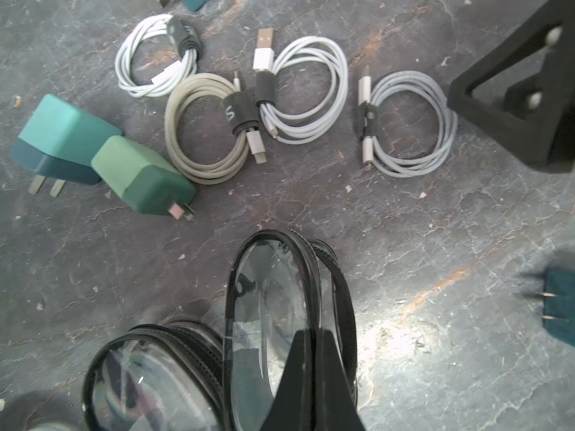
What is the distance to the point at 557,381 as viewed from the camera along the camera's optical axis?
0.146 meters

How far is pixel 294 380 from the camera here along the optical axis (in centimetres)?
7.0

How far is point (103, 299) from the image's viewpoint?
200mm

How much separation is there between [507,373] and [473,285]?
0.058m

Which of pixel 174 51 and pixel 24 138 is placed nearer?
pixel 24 138

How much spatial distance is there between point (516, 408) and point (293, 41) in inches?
11.49

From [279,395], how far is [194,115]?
189mm

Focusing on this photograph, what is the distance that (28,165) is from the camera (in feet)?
0.544

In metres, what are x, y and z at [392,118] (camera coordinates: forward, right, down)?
(0.171, 0.079, -0.068)

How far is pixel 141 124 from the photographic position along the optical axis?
202 millimetres

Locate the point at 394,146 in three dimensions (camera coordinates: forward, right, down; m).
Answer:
(0.170, 0.080, -0.048)

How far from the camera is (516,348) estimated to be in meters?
0.151

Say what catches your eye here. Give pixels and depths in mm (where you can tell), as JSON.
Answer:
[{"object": "worktop", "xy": [410, 223], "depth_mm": 166}, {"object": "pouch", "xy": [272, 298]}, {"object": "chargers", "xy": [63, 130], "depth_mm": 166}]

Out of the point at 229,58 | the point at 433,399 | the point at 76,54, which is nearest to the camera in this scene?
the point at 433,399

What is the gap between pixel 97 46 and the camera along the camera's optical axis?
21.2 centimetres

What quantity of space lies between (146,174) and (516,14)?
0.280m

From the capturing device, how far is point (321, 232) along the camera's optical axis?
17.6 centimetres

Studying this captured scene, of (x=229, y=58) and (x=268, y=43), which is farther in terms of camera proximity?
(x=229, y=58)
